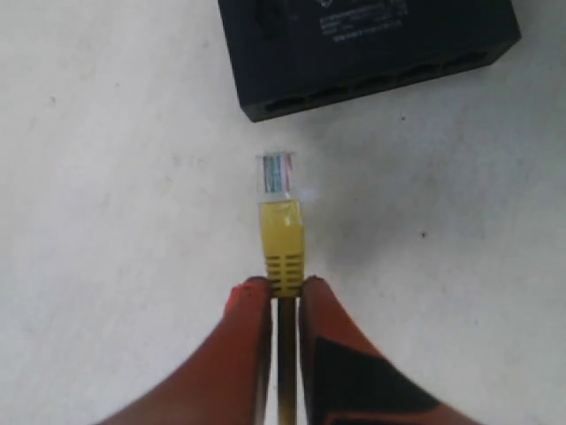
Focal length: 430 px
Need the camera-distance difference: the spot at pixel (87, 367) minus the spot at pixel (324, 43).
A: 1 in
B: 2 in
A: 1 in

What depth does the camera see the spot at pixel (105, 116) at?
A: 3 in
B: 13 in
C: 6 in
C: 6 in

Work out how far the spot at pixel (75, 252) is from the spot at pixel (164, 143).
A: 1 in
B: 2 in
B: 2 in

Give me the depth of the spot at pixel (325, 114).
A: 6 in
B: 2 in
C: 3 in
A: 6 in

Judging from the image, how far is the spot at pixel (324, 43) from the spot at pixel (87, 367)?
A: 3 in
B: 5 in
C: 2 in
B: 5 in

How far does the spot at pixel (44, 64) lie from the point of view of this shot?
A: 20 in
B: 6 in
C: 3 in
D: 11 in
B: 6 in

